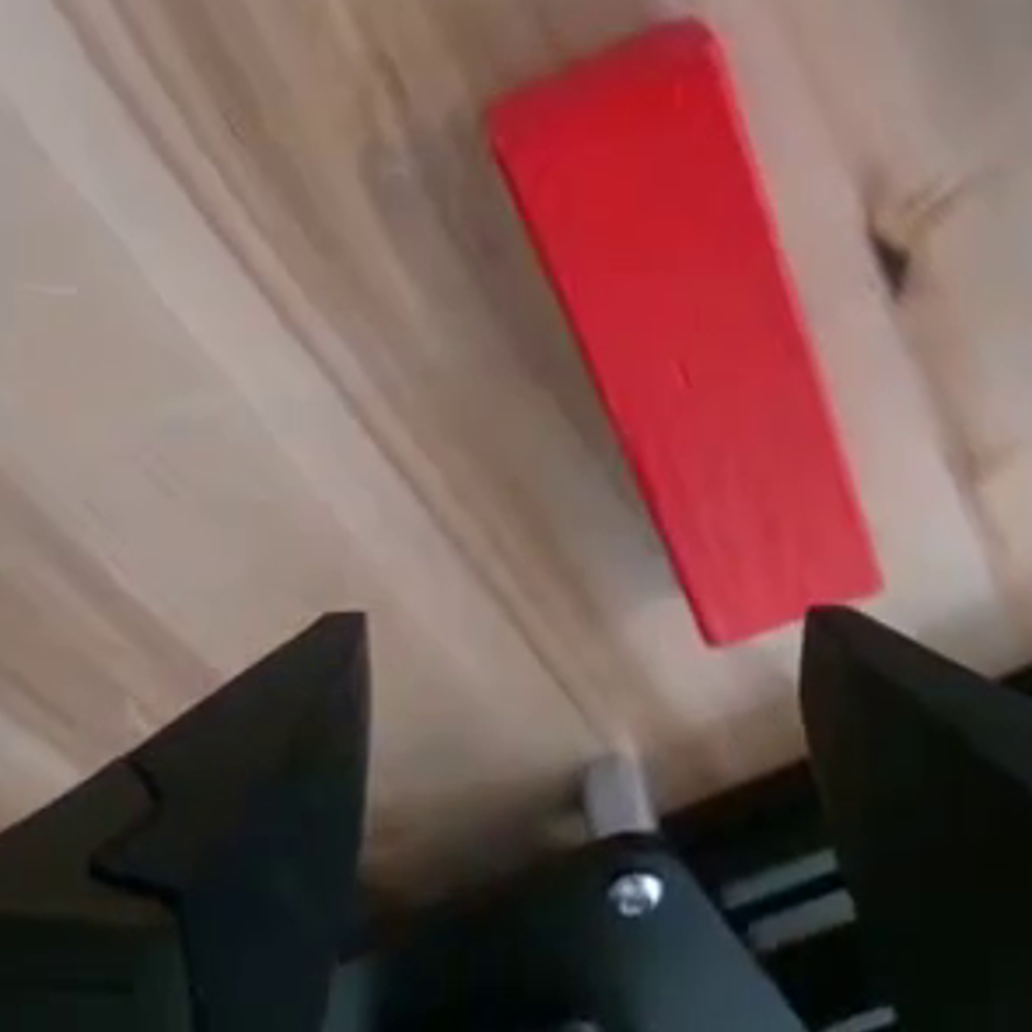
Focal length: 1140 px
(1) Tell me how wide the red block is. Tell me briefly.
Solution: I'd estimate 2.9 cm.
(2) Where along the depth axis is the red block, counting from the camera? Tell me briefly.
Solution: The depth is 15.0 cm.
